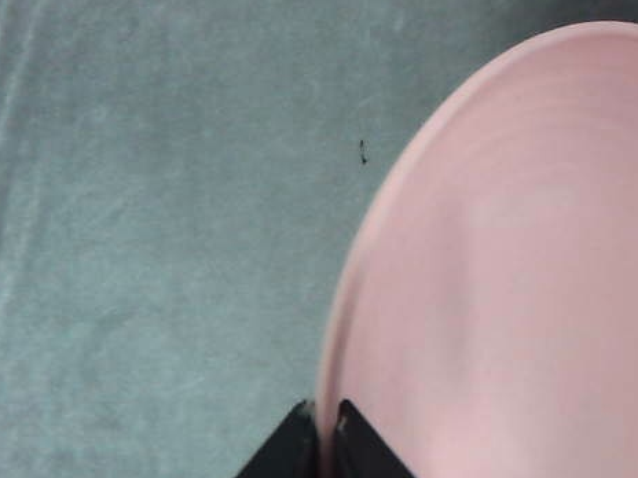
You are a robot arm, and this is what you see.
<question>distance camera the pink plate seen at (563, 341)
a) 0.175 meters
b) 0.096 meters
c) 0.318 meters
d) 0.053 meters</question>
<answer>a) 0.175 meters</answer>
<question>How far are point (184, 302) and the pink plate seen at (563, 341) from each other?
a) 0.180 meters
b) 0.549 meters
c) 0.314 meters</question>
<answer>c) 0.314 meters</answer>
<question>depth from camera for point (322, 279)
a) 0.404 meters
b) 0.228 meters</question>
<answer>a) 0.404 meters</answer>
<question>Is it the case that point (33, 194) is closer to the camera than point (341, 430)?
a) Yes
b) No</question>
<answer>b) No</answer>
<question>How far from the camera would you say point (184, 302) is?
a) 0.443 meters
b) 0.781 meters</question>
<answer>a) 0.443 meters</answer>
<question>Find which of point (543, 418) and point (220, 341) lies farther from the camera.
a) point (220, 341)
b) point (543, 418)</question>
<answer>a) point (220, 341)</answer>
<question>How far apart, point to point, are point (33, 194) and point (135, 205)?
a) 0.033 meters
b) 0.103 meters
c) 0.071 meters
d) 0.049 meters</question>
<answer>b) 0.103 meters</answer>
